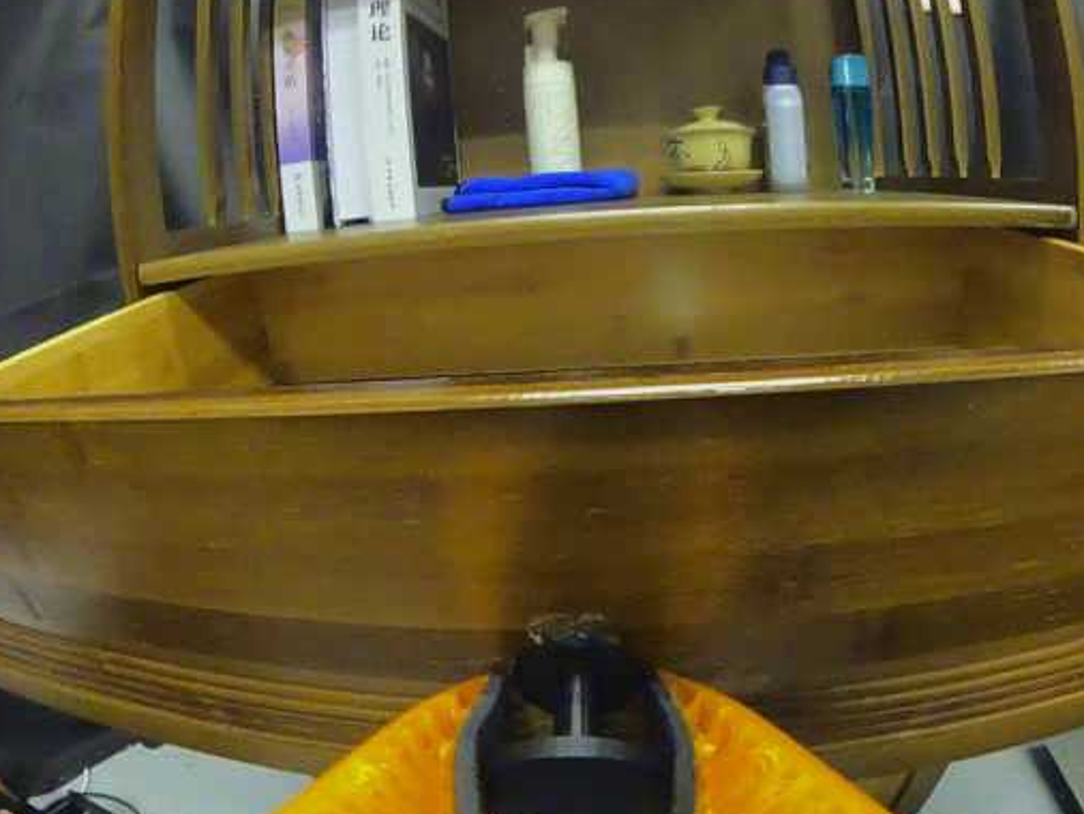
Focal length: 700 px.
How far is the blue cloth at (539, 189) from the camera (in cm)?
53.7
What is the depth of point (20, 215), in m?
0.718
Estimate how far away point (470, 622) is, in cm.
14.9
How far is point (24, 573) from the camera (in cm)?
16.0
